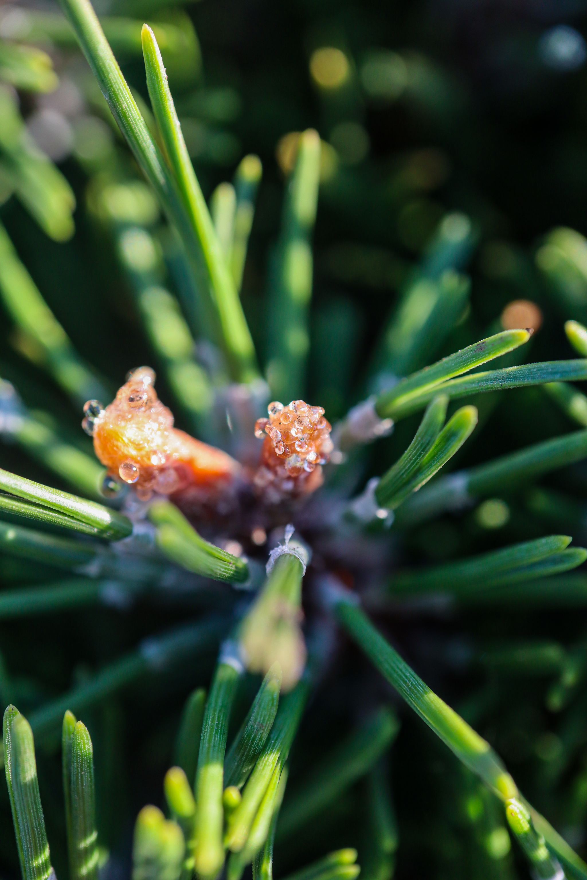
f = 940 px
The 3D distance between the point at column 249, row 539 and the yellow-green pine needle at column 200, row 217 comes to 3 centimetres.
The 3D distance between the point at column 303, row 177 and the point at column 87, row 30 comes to 3 centimetres.
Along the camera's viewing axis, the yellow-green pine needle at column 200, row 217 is 7 centimetres out.
